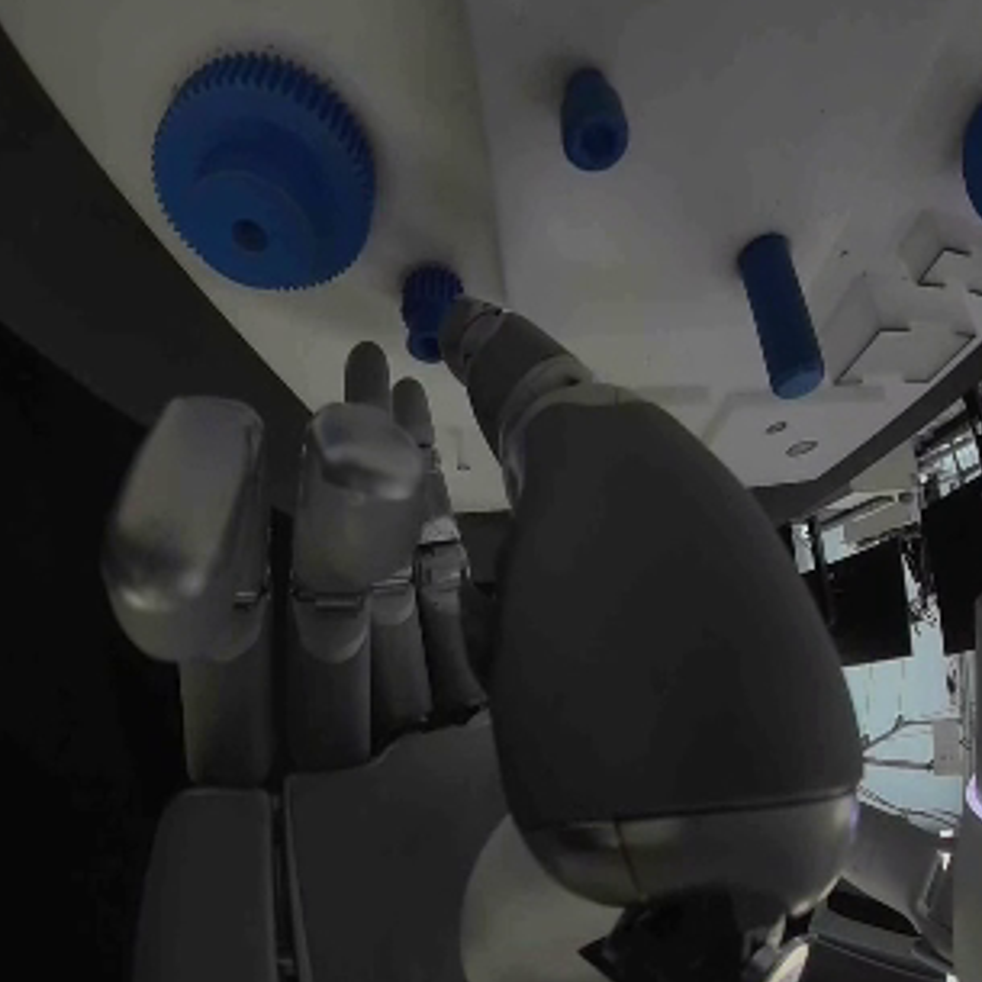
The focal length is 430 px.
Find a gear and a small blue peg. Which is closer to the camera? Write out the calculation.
Gear: pixel (255, 159), depth ≈ 7.8 cm
Small blue peg: pixel (426, 294), depth ≈ 13.2 cm
Depths: 7.8 < 13.2
Answer: gear
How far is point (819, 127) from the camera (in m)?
0.075
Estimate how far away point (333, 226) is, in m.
0.102
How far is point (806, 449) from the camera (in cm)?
25.6
